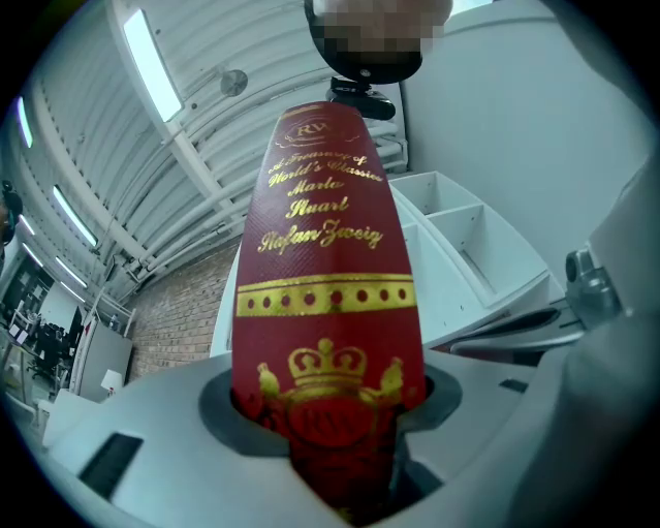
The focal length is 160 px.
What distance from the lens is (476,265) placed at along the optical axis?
503mm

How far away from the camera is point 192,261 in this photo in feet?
5.094

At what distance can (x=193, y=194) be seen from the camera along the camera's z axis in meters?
1.365

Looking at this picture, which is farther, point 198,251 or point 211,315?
point 198,251

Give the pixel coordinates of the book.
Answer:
(325, 257)

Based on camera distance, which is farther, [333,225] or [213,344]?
[213,344]

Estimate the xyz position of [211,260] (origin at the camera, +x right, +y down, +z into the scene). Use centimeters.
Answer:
(-120.8, -3.1, 136.8)

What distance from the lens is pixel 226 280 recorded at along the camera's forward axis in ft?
3.513

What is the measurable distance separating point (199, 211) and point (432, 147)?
6.605 ft

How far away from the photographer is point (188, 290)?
47.32 inches

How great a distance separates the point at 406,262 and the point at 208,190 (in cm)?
180.4

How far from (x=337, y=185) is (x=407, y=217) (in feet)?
1.659

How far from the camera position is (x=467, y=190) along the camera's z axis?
0.454 meters

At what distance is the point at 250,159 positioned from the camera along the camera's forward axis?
1.261 meters

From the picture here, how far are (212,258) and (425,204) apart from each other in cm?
185.1

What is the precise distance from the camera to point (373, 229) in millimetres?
63

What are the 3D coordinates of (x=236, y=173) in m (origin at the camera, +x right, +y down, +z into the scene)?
(-0.965, -0.932, 1.327)

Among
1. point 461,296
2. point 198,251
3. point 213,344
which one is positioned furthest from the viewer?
point 198,251
